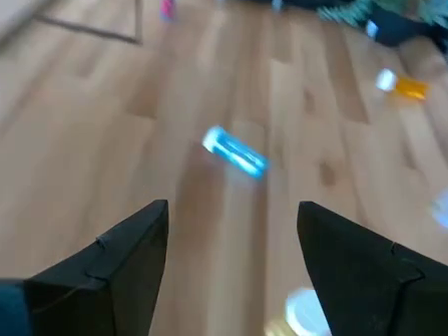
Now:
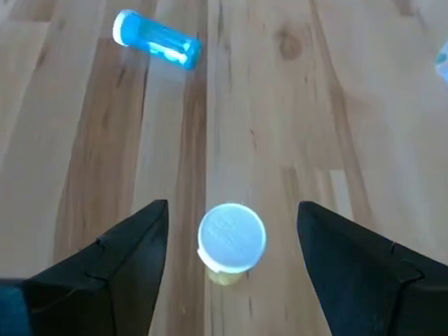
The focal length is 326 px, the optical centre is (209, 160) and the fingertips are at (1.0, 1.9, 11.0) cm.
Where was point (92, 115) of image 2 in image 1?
[183, 200]
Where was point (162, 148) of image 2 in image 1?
[236, 237]
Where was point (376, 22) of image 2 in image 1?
[390, 169]
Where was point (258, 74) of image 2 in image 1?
[305, 193]
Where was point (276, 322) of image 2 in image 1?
out of view
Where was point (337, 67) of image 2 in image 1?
[361, 198]
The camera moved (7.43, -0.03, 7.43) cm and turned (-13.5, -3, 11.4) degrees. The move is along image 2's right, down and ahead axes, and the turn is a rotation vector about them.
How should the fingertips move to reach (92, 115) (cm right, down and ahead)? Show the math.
In image 1: (183, 200)
Lens distortion: small
With the camera's turn undone = (183, 200) rotated by (13.5, 3, -11.4) degrees = (201, 126)
Disparity in x = 201 - 92 = 109 px
Pixels from centre = 201 - 209 = -8 px
Depth = (focal length * move right - pixels from centre * move ahead) / disparity = (326 * 7.43 - (-8) * 7.43) / 109 = (2422.18 - (-59.44)) / 109 = 2481.62 / 109 = 22.8 cm
Right of the camera = (x - centre x) * depth / focal length = (92 - 209) * 22.8 / 326 = -8.2 cm
Down from the camera = (y - centre y) * depth / focal length = (115 - 160) * 22.8 / 326 = -3.1 cm
Offset = (right, down, depth) - fingertips = (-8.2, -3.1, 22.8) - (1.0, 1.9, 11.0) = (-9.2, -5.0, 11.8) cm
Would closing now pinch that exact spot? no
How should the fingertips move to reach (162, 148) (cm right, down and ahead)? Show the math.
In image 1: (236, 237)
Lens distortion: small
With the camera's turn undone = (236, 237) rotated by (13.5, 3, -11.4) degrees = (259, 151)
Disparity in x = 259 - 162 = 97 px
Pixels from centre = 259 - 209 = 50 px
Depth = (focal length * move right - pixels from centre * move ahead) / disparity = (326 * 7.43 - 50 * 7.43) / 97 = (2422.18 - 371.5) / 97 = 2050.68 / 97 = 21.1 cm
Right of the camera = (x - centre x) * depth / focal length = (162 - 209) * 21.1 / 326 = -3.0 cm
Down from the camera = (y - centre y) * depth / focal length = (148 - 160) * 21.1 / 326 = -0.8 cm
Offset = (right, down, depth) - fingertips = (-3.0, -0.8, 21.1) - (1.0, 1.9, 11.0) = (-4.0, -2.7, 10.1) cm
Would closing now pinch that exact spot? no
